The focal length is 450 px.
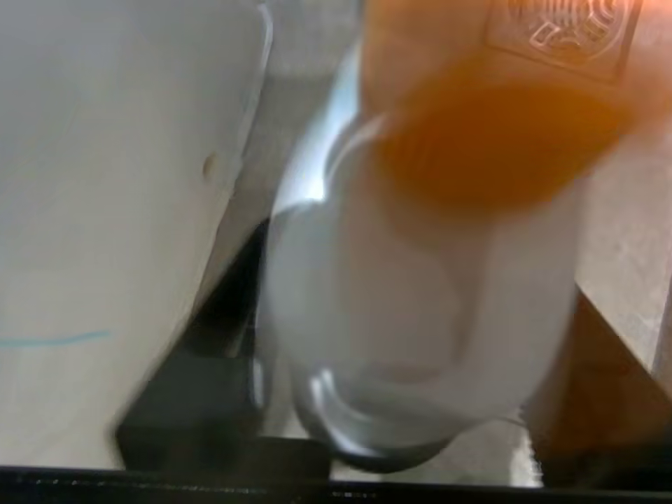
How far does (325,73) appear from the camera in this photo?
323 mm

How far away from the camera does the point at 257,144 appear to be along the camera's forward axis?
32.5cm

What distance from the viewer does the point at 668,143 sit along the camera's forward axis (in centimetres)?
27.8

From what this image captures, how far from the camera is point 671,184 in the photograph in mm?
277

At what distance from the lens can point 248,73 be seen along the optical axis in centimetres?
31.1

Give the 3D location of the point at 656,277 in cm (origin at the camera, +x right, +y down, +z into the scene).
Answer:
(20.2, 1.6, 27.3)

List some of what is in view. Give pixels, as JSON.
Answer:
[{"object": "blurred orange-capped bottle", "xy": [421, 308]}]

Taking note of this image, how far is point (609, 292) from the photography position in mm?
275

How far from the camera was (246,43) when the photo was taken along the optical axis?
11.82 inches

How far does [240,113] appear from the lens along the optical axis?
31.2 centimetres
